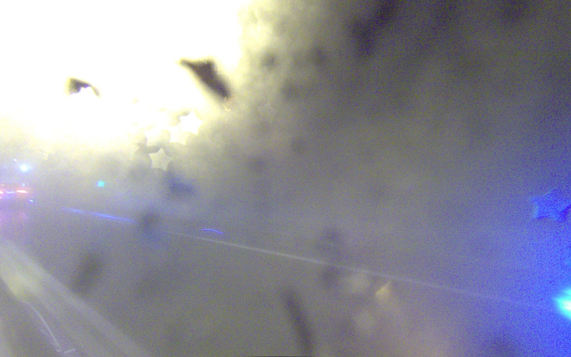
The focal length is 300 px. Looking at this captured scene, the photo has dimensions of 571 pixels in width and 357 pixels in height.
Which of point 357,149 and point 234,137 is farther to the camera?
point 234,137

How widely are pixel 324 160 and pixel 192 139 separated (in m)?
5.92

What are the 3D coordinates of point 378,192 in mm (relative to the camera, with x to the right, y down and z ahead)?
(2115, 319, 6467)

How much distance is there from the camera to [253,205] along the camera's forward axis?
8.97 m

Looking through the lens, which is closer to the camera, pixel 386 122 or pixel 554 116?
pixel 554 116

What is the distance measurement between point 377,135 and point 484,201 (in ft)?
7.69

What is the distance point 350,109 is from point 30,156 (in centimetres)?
3511

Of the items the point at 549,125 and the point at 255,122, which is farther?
the point at 255,122

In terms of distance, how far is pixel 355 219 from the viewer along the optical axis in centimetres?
674

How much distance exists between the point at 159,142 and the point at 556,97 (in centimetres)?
1252

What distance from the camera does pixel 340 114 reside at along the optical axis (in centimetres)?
700

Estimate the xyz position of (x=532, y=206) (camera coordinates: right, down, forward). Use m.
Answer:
(4.04, 0.45, 4.78)

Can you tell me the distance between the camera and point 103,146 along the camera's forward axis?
55.9ft

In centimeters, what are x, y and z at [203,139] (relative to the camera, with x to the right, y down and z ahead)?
(-280, -132, 1071)

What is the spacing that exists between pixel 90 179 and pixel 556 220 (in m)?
22.0

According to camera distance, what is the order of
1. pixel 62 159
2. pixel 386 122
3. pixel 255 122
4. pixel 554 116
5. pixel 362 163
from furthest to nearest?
pixel 62 159 > pixel 255 122 > pixel 362 163 > pixel 386 122 > pixel 554 116

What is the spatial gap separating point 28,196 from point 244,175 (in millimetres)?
18401

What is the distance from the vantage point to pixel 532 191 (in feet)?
15.8

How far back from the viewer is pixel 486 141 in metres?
5.22

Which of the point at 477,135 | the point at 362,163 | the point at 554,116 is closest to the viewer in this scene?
the point at 554,116

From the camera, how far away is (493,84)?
201 inches

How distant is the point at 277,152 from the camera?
332 inches

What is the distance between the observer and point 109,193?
1690cm
